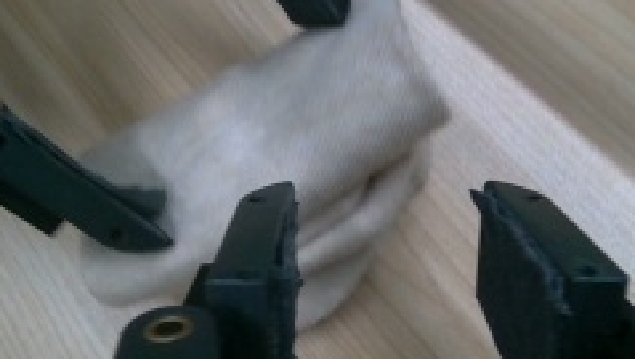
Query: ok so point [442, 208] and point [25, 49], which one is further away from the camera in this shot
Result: point [25, 49]
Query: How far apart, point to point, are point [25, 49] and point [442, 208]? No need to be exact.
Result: 13 centimeters
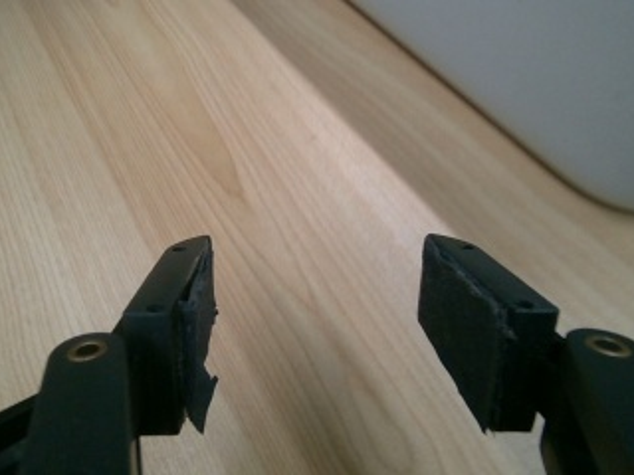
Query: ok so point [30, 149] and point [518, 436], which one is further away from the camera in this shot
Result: point [30, 149]
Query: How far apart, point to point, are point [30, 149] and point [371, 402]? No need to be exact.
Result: 17 centimeters
